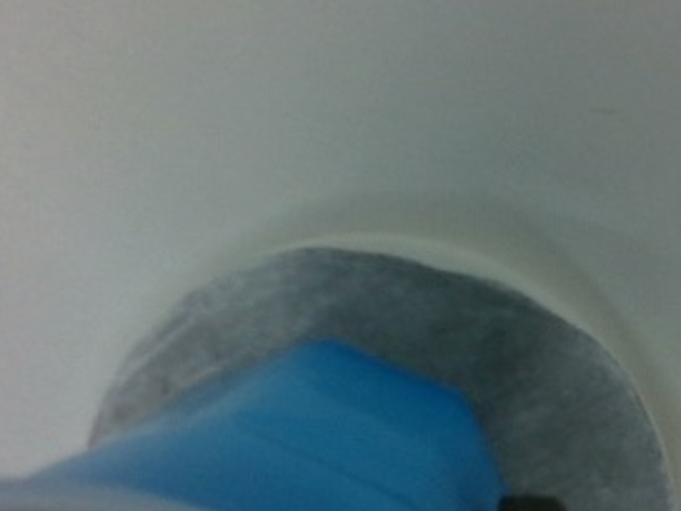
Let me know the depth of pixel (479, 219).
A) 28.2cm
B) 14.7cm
B)

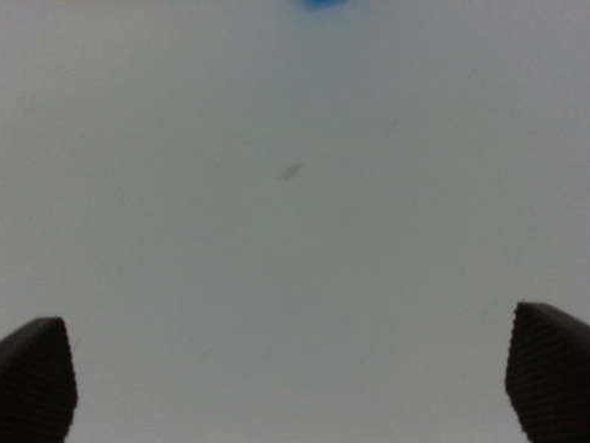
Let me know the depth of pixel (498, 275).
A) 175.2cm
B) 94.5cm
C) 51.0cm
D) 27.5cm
D)

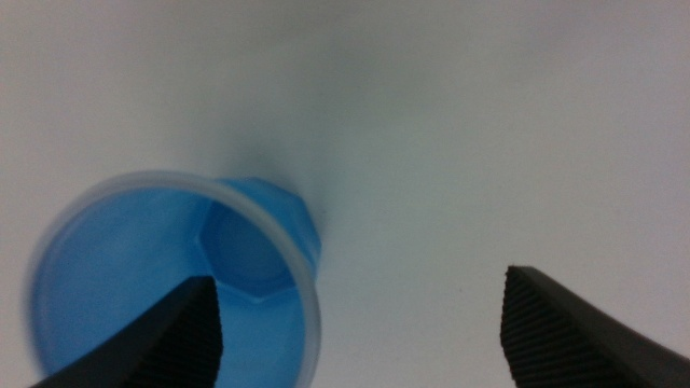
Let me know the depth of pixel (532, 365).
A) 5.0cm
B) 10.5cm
B)

